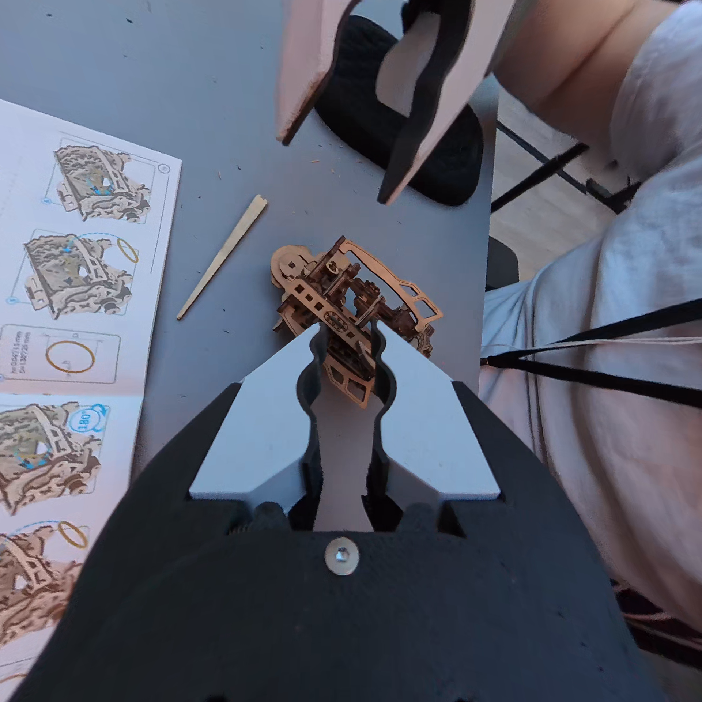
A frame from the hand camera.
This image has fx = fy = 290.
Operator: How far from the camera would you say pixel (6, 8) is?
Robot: I'd estimate 16.4 centimeters.
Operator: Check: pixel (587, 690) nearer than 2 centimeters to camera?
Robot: no
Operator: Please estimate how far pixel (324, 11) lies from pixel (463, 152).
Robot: Just about 25.2 centimeters.
